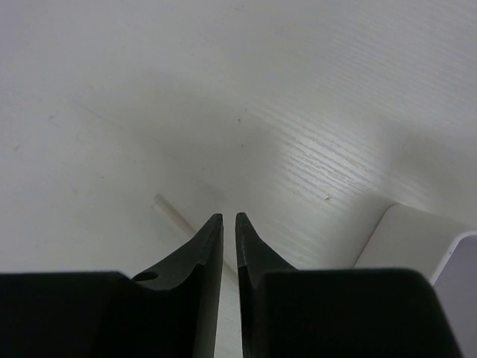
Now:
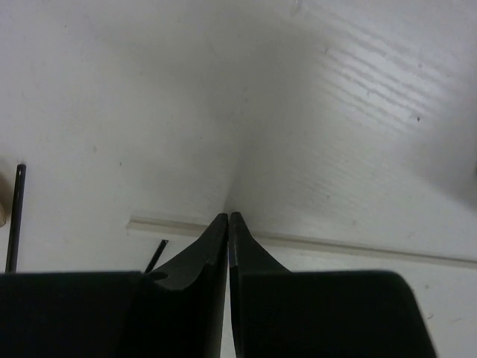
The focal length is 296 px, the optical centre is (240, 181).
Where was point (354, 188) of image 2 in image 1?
hidden
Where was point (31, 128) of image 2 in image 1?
hidden
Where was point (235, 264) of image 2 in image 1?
on the gripper
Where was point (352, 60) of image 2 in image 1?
hidden
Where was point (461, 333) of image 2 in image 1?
out of view
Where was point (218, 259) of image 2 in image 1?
on the gripper
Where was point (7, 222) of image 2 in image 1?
out of view
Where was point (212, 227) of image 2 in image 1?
on the gripper
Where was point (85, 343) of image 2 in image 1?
on the gripper
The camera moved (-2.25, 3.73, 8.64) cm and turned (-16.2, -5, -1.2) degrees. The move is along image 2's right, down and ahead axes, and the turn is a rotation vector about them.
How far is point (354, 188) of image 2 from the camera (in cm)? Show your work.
Match in image 1: hidden, so can't triangulate
Estimated depth ≈ 13.5 cm
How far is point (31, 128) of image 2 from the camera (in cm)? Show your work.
Match in image 1: hidden, so can't triangulate
Estimated depth ≈ 15.3 cm
